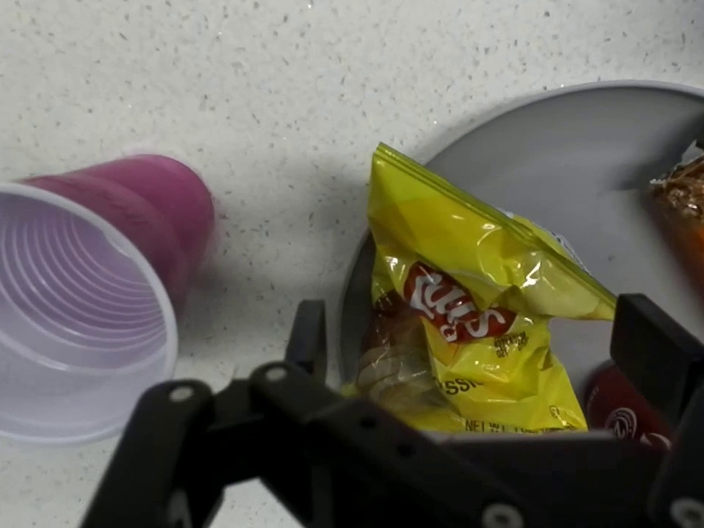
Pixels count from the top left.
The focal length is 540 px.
closer one? the grey round plate at (576, 147) / the yellow chip bag at (452, 241)
Use a full sentence. For the grey round plate at (576, 147) versus the yellow chip bag at (452, 241), closer to the camera is the yellow chip bag.
What's the depth to the point at (378, 40)? Use a full sentence. From the lens, the point at (378, 40) is about 0.242 metres away.
Range to the point at (282, 292)? Use a full sentence. Relative to the camera, the point at (282, 292) sits at a depth of 0.293 metres.
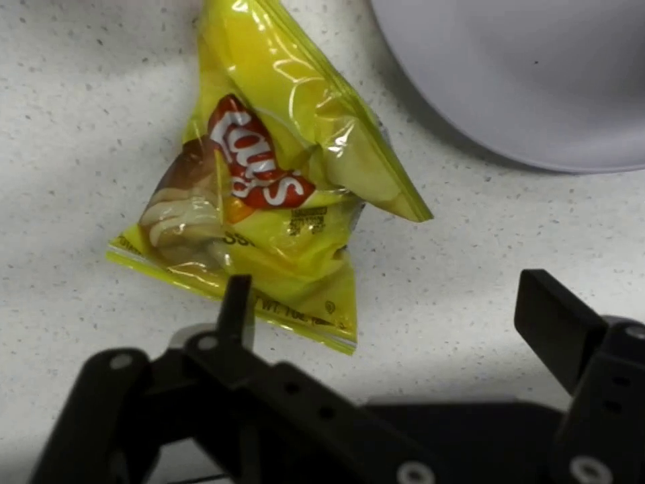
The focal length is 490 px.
closer one? the grey plate at (531, 107) / the point at (615, 462)
Use a full sentence. For the grey plate at (531, 107) versus the point at (615, 462), closer to the camera is the point at (615, 462).
What's the depth to the point at (639, 174)? Use a full sentence. From the lens, the point at (639, 174) is about 0.275 metres away.
Range to the point at (286, 95)? Use a full sentence. Relative to the camera, the point at (286, 95) sits at a depth of 0.187 metres.
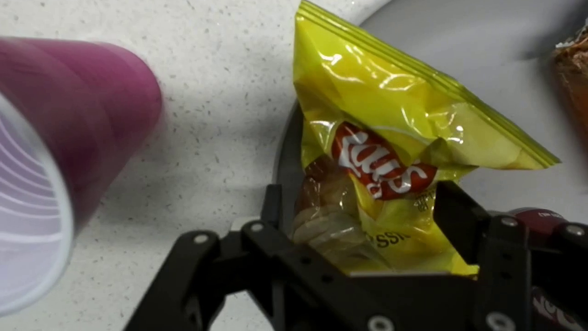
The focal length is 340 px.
closer one? the yellow chip bag at (386, 156) / the gray plate at (459, 27)
Use a full sentence. For the yellow chip bag at (386, 156) versus the gray plate at (459, 27), closer to the camera is the yellow chip bag.
What's the depth to the point at (228, 242)? Use a full sentence. From the lens, the point at (228, 242) is about 0.118 metres away.
Range to the pink cup at (97, 105)? Use a full sentence. Relative to the camera, the pink cup at (97, 105) sits at a depth of 0.120 metres.
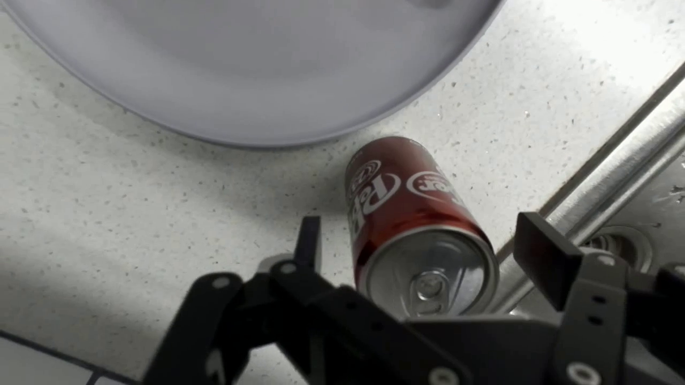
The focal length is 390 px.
closer one? the point at (595, 279) / the small red cylindrical metal can at (417, 187)
Use a full sentence. For the point at (595, 279) versus the small red cylindrical metal can at (417, 187), closer to the camera is the point at (595, 279).
What's the depth to the point at (290, 82)? Use a full sentence. From the lens, the point at (290, 82) is about 0.212 metres away.
Range to the point at (313, 129)? Use a full sentence. Relative to the camera, the point at (313, 129) sits at a depth of 0.218 metres.
